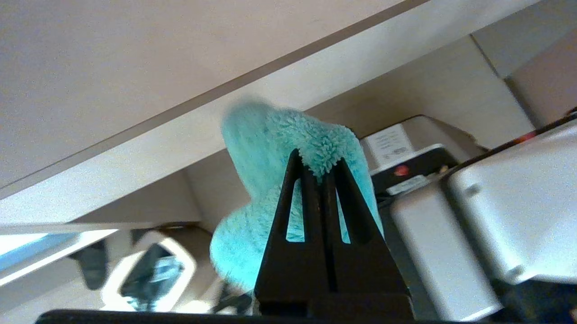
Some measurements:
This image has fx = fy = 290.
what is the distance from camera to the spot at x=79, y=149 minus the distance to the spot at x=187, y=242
Looks like -0.515 m.

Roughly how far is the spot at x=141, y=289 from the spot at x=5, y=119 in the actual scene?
Around 0.729 m.

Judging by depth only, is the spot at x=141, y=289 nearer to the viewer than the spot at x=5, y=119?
No

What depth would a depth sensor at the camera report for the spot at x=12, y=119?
Approximately 0.274 m.

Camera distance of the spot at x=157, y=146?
About 0.321 m.

